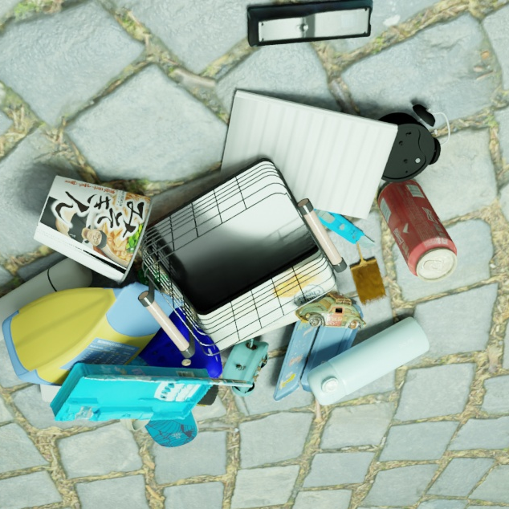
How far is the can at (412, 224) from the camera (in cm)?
100.7
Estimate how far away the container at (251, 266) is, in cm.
96.1
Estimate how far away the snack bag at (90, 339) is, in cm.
101.8
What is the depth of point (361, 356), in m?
1.183
